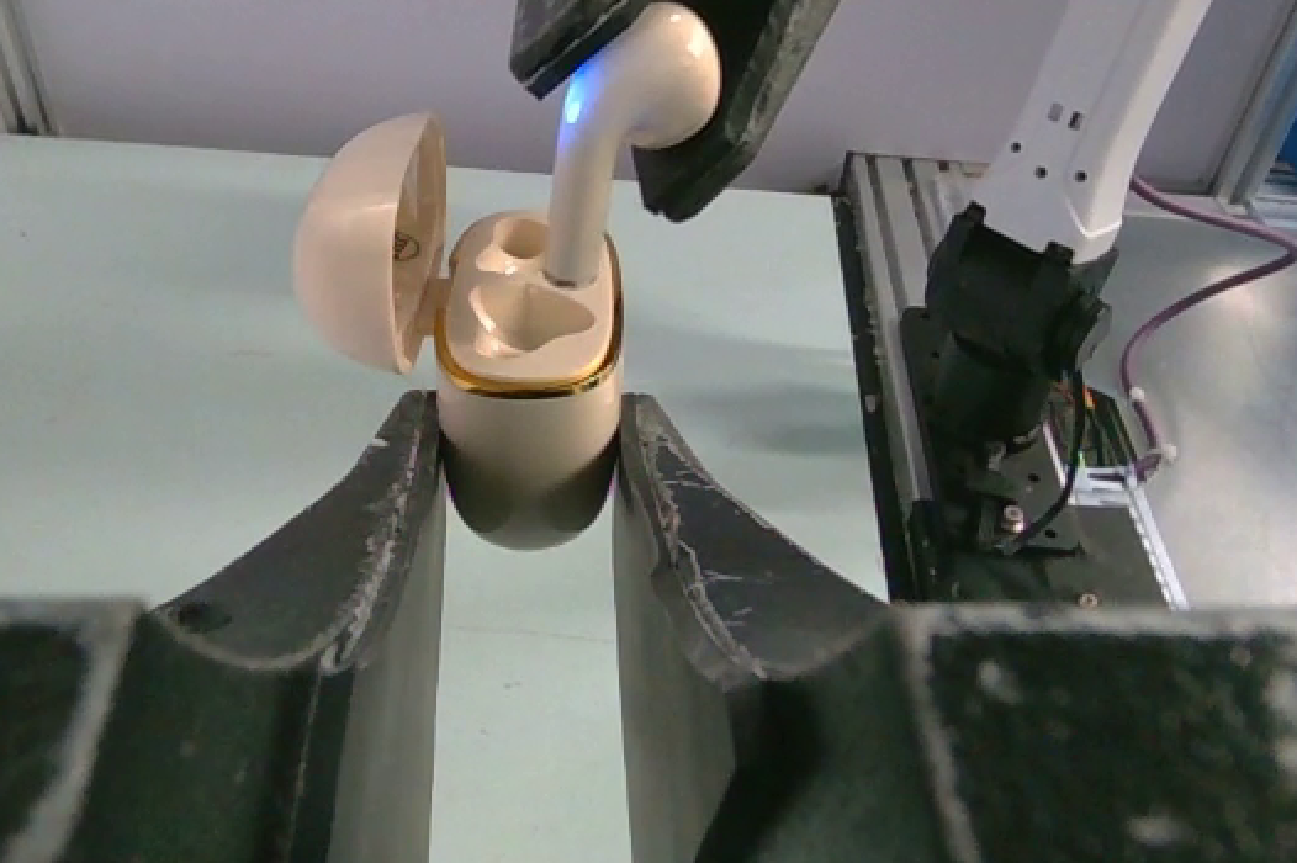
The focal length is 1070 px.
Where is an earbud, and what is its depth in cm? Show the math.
Location: (642, 89)
Edges: (547, 226), (698, 18)
Size in pixels = √((698 - 547)² + (226 - 18)²) = 257 px
Actual size ≈ 2.8 cm
Depth = focal length × actual size / size in pixels = 1070 × 2.8 / 257 = 11.7 cm
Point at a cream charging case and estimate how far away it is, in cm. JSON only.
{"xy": [526, 336], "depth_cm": 12.4}
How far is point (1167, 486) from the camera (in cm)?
60.4
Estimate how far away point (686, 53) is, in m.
0.109
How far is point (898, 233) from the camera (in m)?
0.802
